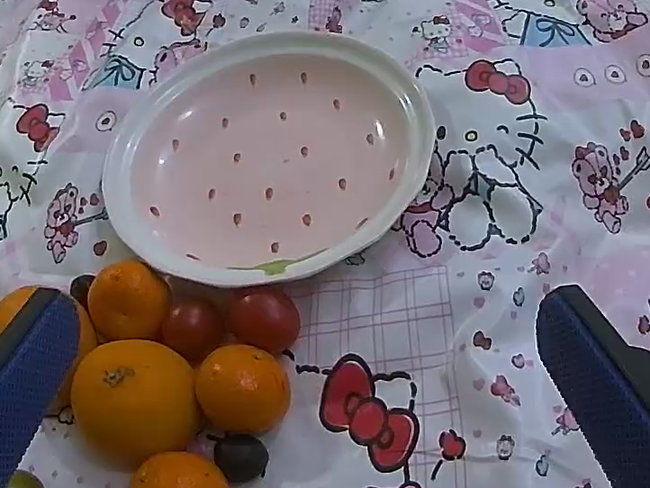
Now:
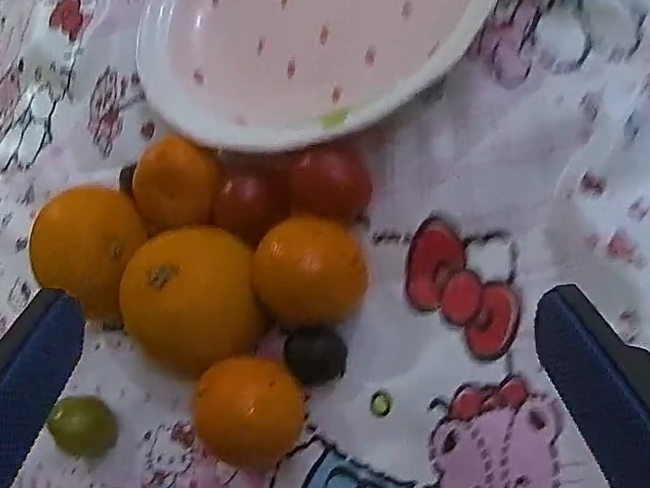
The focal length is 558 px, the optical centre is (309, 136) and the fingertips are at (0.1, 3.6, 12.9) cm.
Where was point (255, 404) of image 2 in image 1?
out of view
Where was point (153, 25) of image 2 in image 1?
[120, 156]
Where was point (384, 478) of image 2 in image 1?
out of view
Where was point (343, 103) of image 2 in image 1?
[281, 256]
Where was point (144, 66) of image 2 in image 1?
[109, 191]
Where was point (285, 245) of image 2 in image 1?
[226, 365]
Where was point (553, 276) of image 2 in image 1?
[445, 410]
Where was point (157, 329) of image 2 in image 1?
[108, 420]
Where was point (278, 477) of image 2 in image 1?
out of view
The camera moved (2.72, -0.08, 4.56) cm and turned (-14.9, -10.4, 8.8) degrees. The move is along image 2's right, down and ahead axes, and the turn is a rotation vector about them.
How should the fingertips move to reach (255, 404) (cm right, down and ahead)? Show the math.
In image 1: out of view, so can't triangulate
Estimated depth ≈ 17.3 cm
Right of the camera ≈ -1.8 cm
Down from the camera ≈ 9.1 cm
From the fingertips = (right, down, depth) - fingertips = (-1.8, 9.1, 17.3) - (0.1, 3.6, 12.9) = (-1.9, 5.5, 4.4) cm
Is that point where the fingertips would close? no
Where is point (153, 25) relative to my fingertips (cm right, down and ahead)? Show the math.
In image 1: (120, 156)
Lens distortion: small
Without the rotation = (120, 156) rotated by (14.9, 10.4, -8.8) degrees = (219, 32)
Disparity in x = 219 - 153 = 66 px
Pixels from centre = 219 - 309 = -90 px
Depth = (focal length · move right - pixels from centre · move ahead) / disparity = (558 · 2.72 - (-90) · 4.56) / 66 = (1517.76 - (-410.4)) / 66 = 1928.16 / 66 = 29.2 cm
Right of the camera ≈ -8.5 cm
Down from the camera ≈ -6.0 cm
From the fingertips = (right, down, depth) - fingertips = (-8.5, -6.0, 29.2) - (0.1, 3.6, 12.9) = (-8.6, -9.6, 16.3) cm
Is that point where the fingertips would close? no
